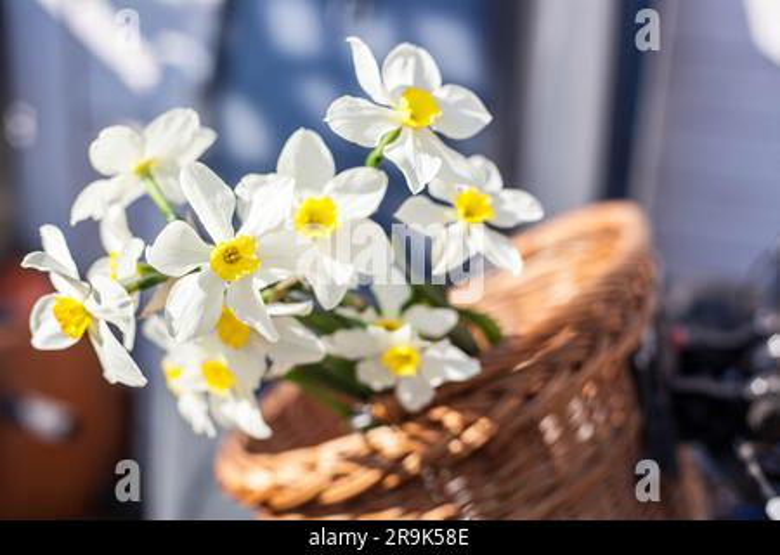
- How much distance separates the camera from the white petal near (208, 200)?
- About 53.1 cm from the camera.
- Please estimate the real-world length of the white petal near (208, 200), taking its longest visible dimension.
- Probably 2.9 cm.
- Before the grasp: does the white narcissus flower near (222, 257) fit within a 3.1 cm grip aperture? (Y/N)
- N.
- From this photo, how wide is the white petal near (208, 200)?
- Somewhere near 1.5 cm.
- the depth at the wicker basket?
- The camera is 59.6 cm from the wicker basket.
- From where this photo was taken, how far away is the white narcissus flower near (222, 257)?
- Approximately 52.9 cm.
